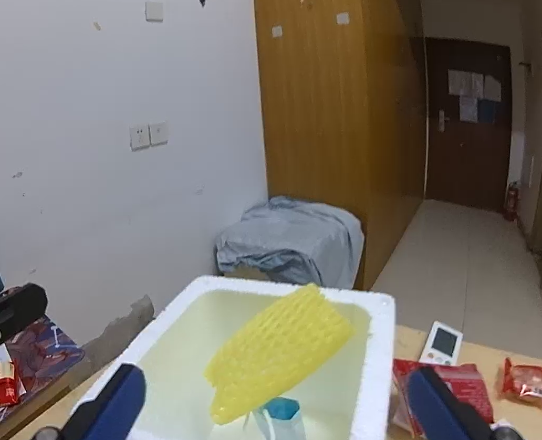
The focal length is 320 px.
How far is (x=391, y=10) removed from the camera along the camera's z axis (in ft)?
5.57

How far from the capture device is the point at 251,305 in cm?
26.0

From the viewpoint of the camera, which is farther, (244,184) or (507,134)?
(507,134)

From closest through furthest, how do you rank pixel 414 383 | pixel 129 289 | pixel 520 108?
pixel 414 383 < pixel 129 289 < pixel 520 108

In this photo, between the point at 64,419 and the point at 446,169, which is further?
the point at 446,169

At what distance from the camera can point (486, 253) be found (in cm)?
223.7

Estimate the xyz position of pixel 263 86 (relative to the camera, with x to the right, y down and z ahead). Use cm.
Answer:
(-4.0, -73.2, 165.7)

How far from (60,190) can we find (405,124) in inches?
88.06

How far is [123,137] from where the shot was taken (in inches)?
41.22

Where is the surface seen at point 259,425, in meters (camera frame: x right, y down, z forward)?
(-0.009, 0.136, 0.184)

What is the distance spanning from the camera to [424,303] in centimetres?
169.7

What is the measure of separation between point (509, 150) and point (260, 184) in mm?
3066

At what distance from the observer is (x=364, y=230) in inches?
63.72

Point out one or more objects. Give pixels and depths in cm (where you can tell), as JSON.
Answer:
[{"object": "blue pouch", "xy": [280, 435], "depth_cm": 17.2}, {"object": "yellow foam net", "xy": [274, 354]}]

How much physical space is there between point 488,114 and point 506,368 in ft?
12.23

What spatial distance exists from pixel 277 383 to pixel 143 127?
44.88 inches

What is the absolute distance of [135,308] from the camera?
3.802ft

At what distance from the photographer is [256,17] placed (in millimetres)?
1529
